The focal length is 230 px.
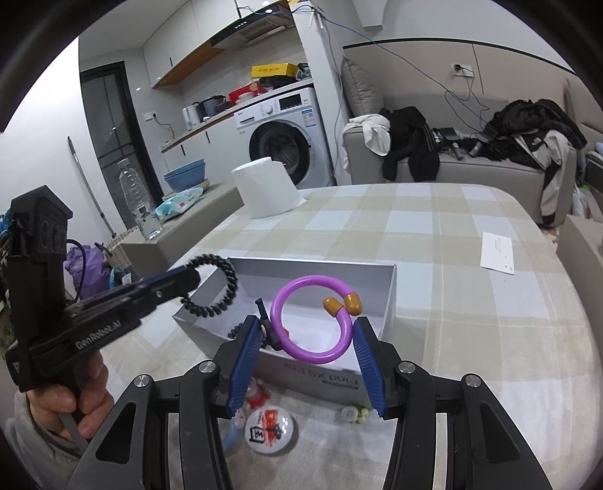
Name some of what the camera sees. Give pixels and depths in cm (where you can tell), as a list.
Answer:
- paper slip (498, 253): 23.2 cm
- hair tie (222, 290)
- round white badge (270, 430): 14.0 cm
- blue ring (232, 437)
- purple ring bracelet (302, 320)

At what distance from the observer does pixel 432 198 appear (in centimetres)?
39.5

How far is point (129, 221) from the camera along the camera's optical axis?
5.690 feet

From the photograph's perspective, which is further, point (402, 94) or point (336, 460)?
point (402, 94)

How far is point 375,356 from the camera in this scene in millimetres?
81

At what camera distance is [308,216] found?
17.63 inches

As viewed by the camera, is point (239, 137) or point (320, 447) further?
point (239, 137)

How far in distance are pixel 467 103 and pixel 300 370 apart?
1719 millimetres

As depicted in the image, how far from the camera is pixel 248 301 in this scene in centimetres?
28.0

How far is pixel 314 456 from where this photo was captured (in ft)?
0.402

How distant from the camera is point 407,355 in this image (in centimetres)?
17.4

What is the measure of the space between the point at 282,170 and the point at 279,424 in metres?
0.489

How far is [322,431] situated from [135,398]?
13.8 cm

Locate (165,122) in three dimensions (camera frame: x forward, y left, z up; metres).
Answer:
(1.804, 1.525, 1.485)

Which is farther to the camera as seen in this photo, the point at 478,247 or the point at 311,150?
the point at 311,150

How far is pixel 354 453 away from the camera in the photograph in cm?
11.8

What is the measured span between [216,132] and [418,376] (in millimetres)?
1974

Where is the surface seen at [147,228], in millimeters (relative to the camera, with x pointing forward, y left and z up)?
(477, 402, 83)
